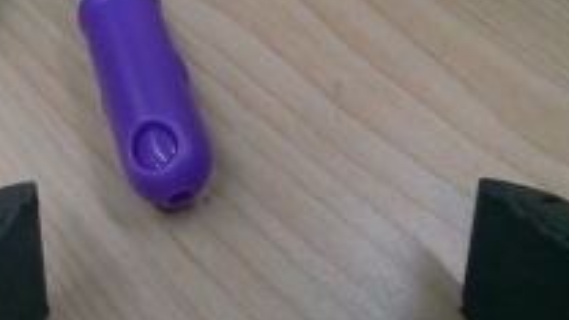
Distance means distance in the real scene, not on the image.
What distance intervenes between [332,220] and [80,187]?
0.048 m

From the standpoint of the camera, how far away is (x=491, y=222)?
0.087m

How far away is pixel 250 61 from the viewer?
13.0 cm

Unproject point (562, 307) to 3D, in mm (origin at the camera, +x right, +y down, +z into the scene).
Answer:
(32, 17, 73)

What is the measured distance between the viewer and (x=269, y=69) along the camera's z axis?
12.9 cm

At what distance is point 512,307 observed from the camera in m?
0.082

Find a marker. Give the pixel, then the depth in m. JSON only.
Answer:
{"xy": [140, 94], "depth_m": 0.106}

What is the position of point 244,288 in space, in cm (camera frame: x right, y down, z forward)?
(-0.7, 2.3, 10.5)

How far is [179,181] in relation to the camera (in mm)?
102

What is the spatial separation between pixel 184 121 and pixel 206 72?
0.026 m

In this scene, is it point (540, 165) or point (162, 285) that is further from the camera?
point (540, 165)

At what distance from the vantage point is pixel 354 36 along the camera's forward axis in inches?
5.36

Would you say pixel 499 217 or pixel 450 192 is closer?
pixel 499 217

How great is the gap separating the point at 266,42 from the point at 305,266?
0.052 meters

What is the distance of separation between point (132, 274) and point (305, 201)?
0.115 ft

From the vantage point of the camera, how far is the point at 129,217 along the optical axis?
10.9 cm

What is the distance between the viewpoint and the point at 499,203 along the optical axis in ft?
0.278

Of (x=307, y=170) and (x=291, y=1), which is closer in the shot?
(x=307, y=170)
